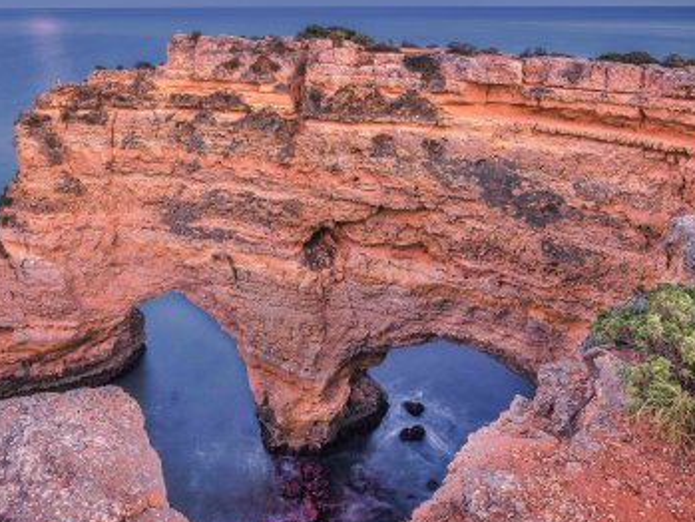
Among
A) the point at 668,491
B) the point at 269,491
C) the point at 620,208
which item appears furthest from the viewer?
the point at 269,491

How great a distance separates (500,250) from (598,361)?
9.36 m

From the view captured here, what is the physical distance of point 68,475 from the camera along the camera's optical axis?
5380 millimetres

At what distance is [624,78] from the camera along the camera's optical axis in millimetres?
14732

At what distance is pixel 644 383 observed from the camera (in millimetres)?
6509

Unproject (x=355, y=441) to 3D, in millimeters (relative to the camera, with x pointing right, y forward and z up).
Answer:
(167, 20499, -5918)

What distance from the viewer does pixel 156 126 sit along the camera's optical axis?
1727 cm

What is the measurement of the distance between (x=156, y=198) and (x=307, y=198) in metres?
4.96

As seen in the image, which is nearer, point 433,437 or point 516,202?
point 516,202

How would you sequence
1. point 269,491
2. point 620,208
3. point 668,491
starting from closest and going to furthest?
1. point 668,491
2. point 620,208
3. point 269,491

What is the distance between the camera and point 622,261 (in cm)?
1547

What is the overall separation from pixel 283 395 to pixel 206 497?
3.66m

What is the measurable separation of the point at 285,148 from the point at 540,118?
6.91m

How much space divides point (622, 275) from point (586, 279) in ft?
2.66

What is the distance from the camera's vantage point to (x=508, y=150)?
15.7 meters

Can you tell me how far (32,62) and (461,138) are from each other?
69.4m

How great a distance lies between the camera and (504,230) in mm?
16167

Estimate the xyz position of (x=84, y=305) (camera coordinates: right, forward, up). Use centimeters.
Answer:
(-887, 1926, -149)

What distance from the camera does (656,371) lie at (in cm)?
646

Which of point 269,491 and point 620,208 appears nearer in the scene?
point 620,208

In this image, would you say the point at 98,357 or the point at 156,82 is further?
the point at 98,357

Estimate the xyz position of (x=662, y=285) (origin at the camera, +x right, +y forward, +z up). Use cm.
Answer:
(405, 819, -28)

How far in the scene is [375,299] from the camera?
17890 mm
